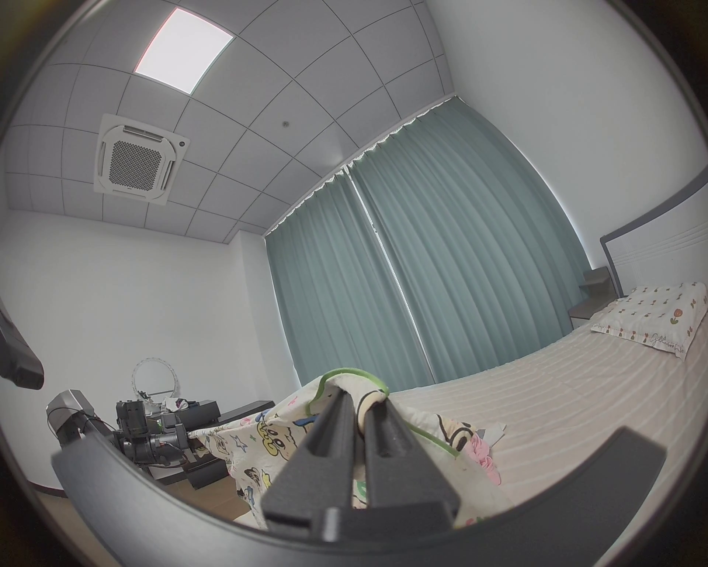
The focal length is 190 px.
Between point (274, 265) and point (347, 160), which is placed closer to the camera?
point (347, 160)

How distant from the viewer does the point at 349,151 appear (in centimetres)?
201.6

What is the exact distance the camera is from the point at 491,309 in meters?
1.321

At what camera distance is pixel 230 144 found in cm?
137.4

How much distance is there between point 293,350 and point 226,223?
2000 mm

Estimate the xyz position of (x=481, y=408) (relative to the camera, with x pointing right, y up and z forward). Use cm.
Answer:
(61.1, -59.7, 70.7)

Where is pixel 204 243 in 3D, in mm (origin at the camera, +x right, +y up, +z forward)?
(-2243, 598, 2378)

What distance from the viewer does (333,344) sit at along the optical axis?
2.080 metres

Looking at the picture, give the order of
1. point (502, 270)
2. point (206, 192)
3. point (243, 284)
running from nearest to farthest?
point (502, 270), point (206, 192), point (243, 284)

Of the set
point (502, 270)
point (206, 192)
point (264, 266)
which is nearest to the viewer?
point (502, 270)

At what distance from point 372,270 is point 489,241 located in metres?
1.094

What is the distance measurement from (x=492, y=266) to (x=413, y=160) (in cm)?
130.5

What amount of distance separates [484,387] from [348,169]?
8.199ft

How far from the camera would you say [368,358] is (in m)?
1.845

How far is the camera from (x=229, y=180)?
1748mm

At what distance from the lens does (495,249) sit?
132.8 cm

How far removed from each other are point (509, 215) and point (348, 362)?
6.808 feet

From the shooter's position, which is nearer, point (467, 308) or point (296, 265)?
point (467, 308)

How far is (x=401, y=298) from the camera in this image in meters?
1.717

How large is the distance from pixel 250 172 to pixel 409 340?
2.406 metres

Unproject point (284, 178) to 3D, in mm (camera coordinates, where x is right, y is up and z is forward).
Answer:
(-836, 1268, 2052)

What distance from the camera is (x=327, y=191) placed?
2289 mm

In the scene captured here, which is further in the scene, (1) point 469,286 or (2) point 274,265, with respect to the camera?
(2) point 274,265
